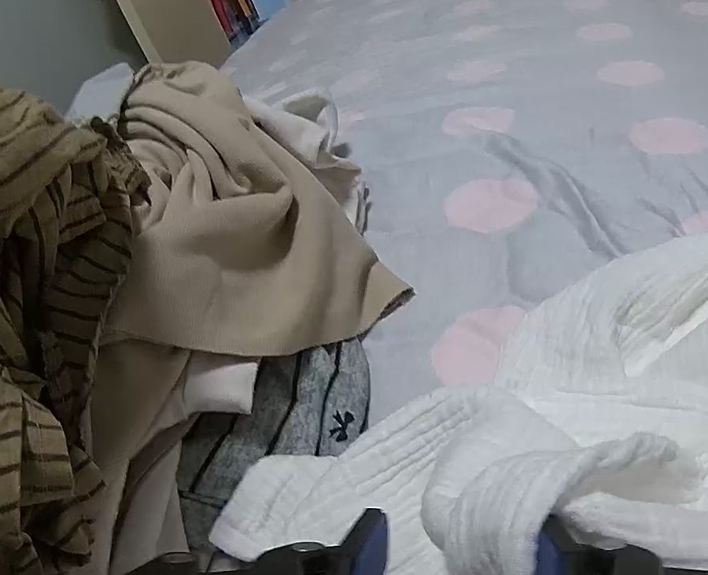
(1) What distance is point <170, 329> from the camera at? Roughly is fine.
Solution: 28cm.
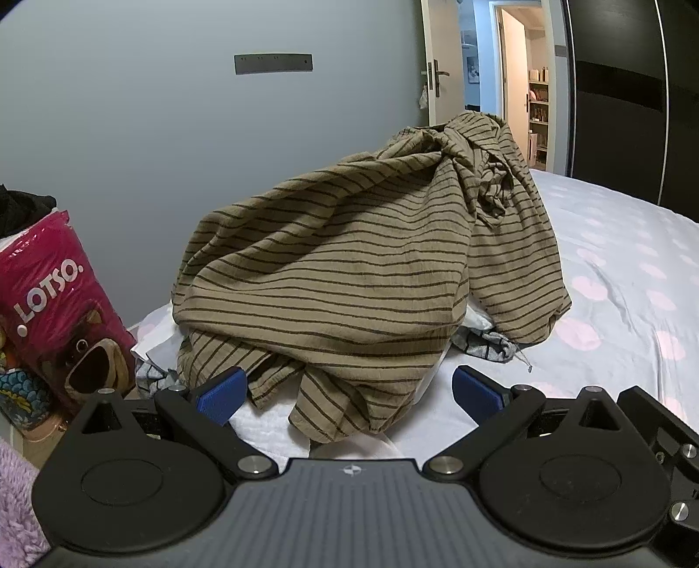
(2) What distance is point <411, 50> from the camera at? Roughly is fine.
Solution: 149cm.
